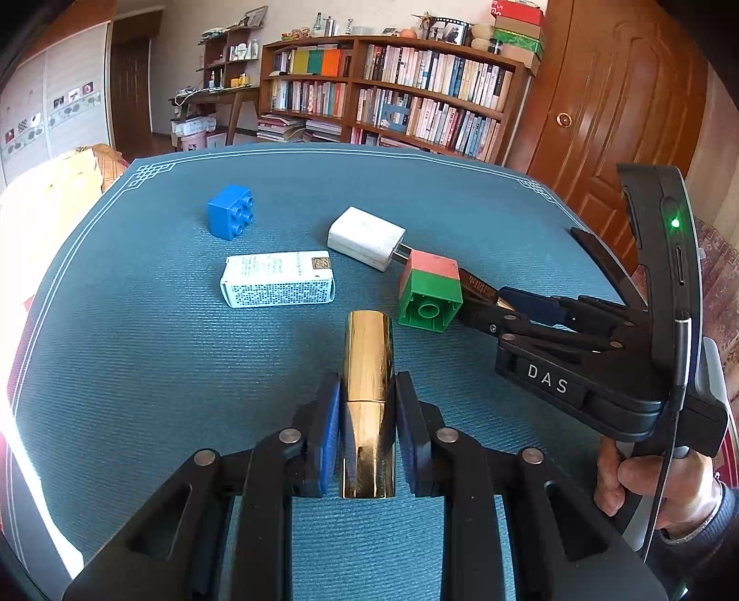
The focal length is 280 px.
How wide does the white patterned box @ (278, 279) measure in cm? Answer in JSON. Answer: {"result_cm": 3.2}
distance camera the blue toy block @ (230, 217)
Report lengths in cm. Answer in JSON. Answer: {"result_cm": 18.3}
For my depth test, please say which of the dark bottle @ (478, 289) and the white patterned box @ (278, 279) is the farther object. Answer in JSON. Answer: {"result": "dark bottle"}
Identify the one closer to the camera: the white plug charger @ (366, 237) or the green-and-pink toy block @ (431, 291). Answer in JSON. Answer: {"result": "green-and-pink toy block"}
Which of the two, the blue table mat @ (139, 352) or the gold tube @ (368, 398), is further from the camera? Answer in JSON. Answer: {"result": "blue table mat"}
